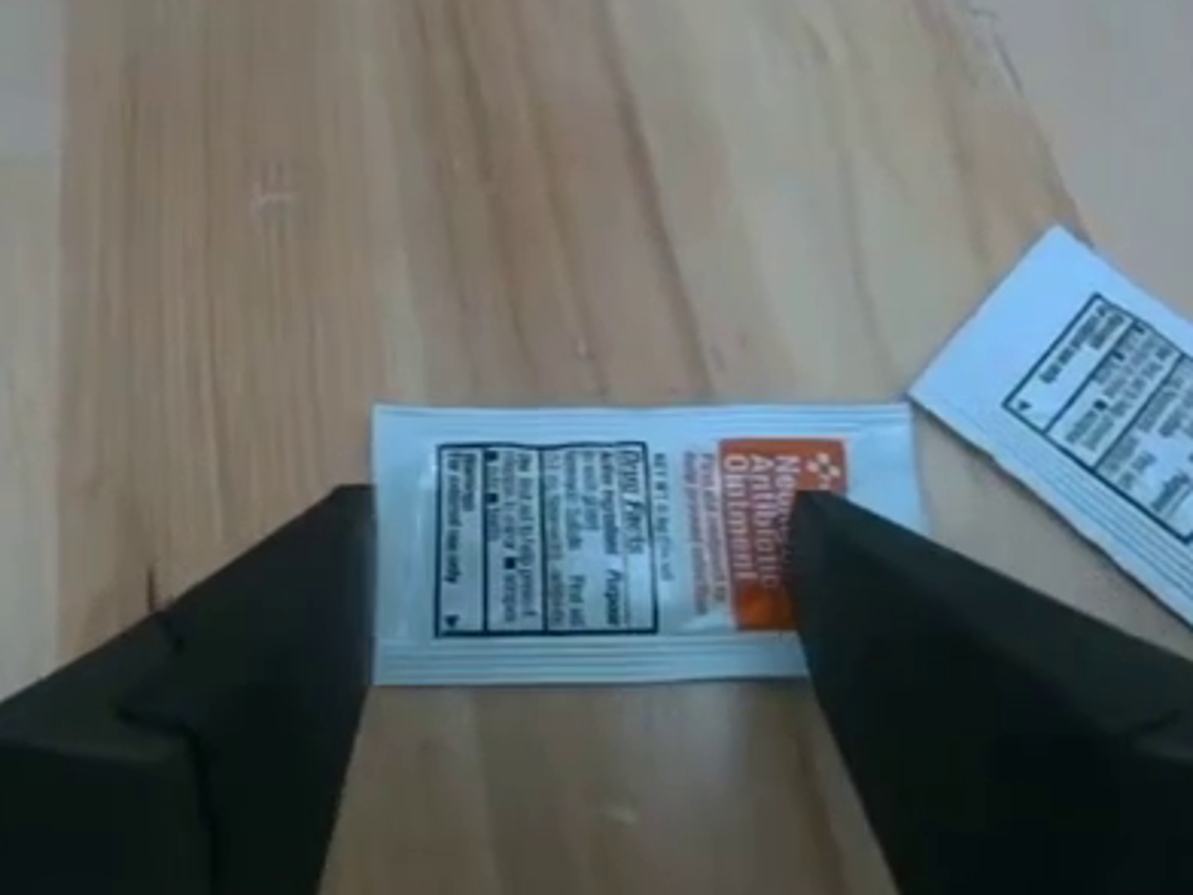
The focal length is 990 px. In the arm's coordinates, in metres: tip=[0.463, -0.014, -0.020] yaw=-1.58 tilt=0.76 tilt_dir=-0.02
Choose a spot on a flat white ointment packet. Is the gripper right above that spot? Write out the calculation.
Flat white ointment packet: at (640, 540)
Going straight down, the gripper lands at: (586, 526)
Error right in the picture ≈ 0.005 m
Error up in the picture ≈ -0.003 m
Picture right, in the arm's axes = (cos(yaw), sin(yaw)) = (cos(-1.58), sin(-1.58)) = (-0.009, -1.000)
Picture up, in the arm's axes = (-sin(yaw), cos(yaw)) = (1.000, -0.009)
Move = error right · picture right + error up · picture up = 0.005 · (-0.009, -1.000) + (-0.003) · (1.000, -0.009) = (-0.003, -0.005) m
Target = tip + move = (0.463, -0.014) + (-0.003, -0.005) = (0.460, -0.019) m
Length of the move = √((-0.003)² + (-0.005)²) = 0.006 m
Lined up (within 0.02 m)? 0.006 < 0.02, so yes
